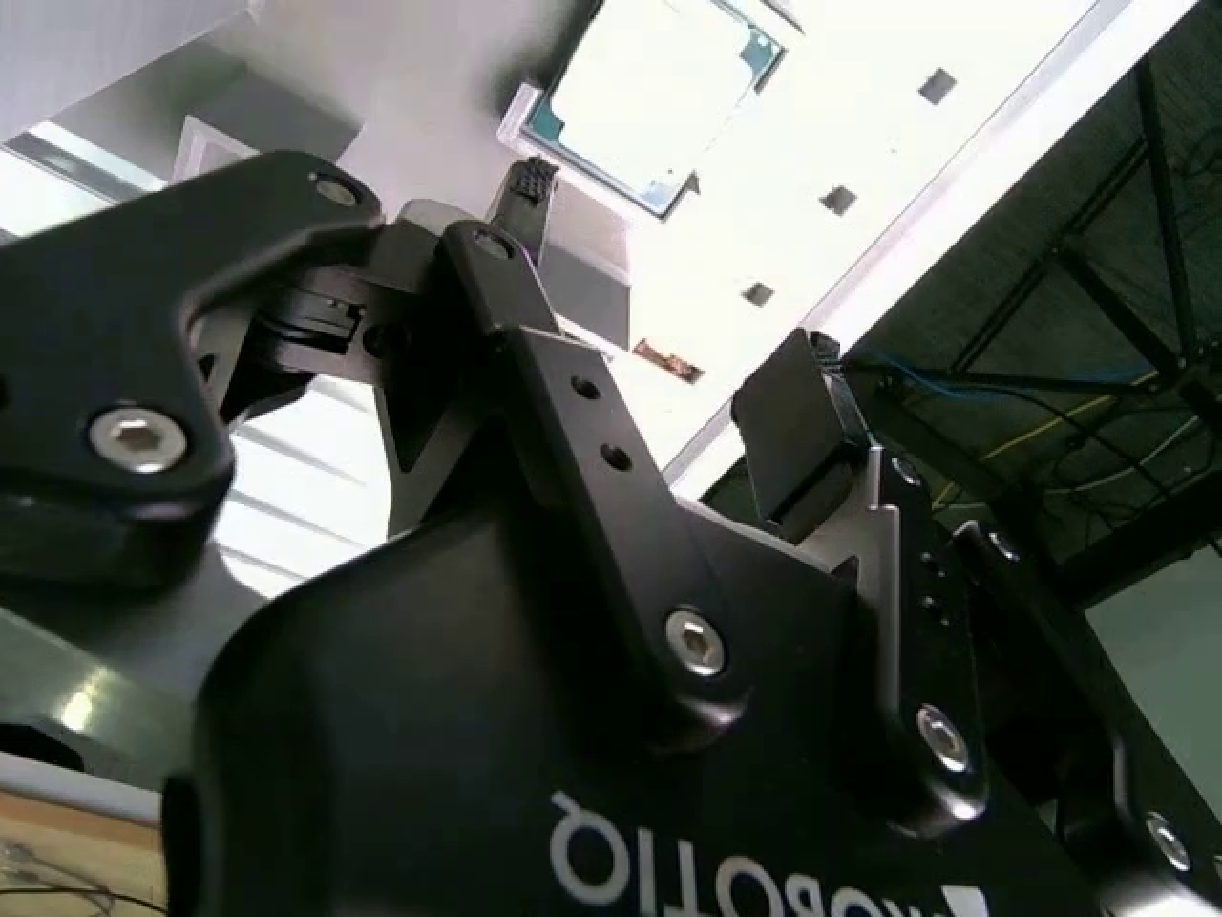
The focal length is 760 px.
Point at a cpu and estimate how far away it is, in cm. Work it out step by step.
Pixel: (652, 88)
Opposite edges: (583, 38), (721, 136)
Apparent size = √((721 - 583)² + (136 - 38)²) = 169 px
Physical size ≈ 4.5 cm
Distance = focal length × physical size / apparent size = 760 × 4.5 / 169 = 20.2 cm
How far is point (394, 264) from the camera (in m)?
0.108
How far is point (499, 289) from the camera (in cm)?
10.3
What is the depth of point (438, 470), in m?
0.107
